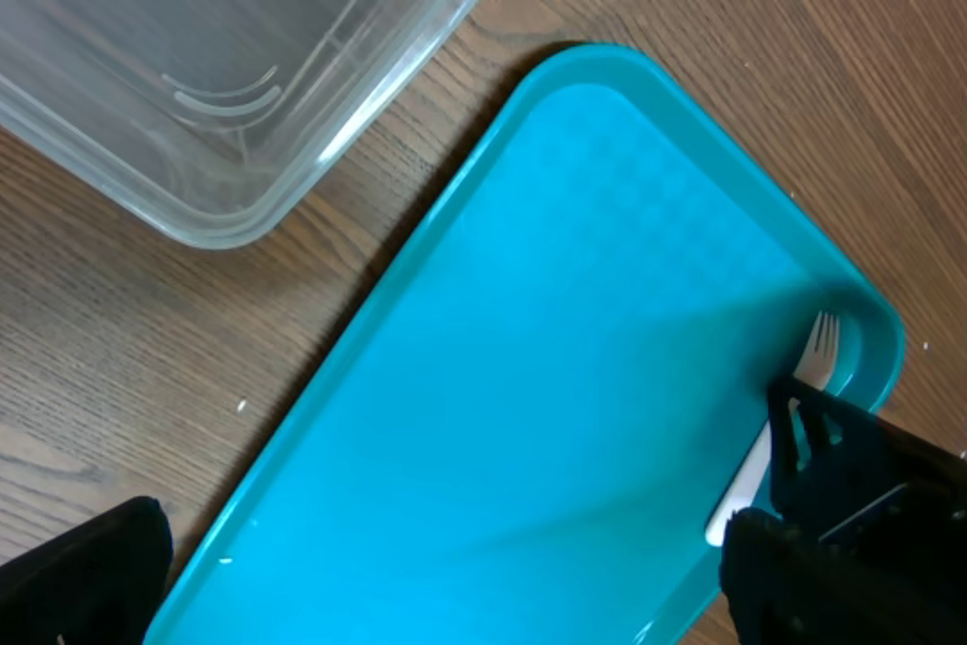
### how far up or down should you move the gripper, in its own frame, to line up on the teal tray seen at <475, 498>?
It's 15.6 centimetres down in the gripper's frame.

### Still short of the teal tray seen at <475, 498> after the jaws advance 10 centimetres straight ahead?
Yes

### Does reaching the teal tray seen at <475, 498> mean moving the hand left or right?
Right, no doubt.

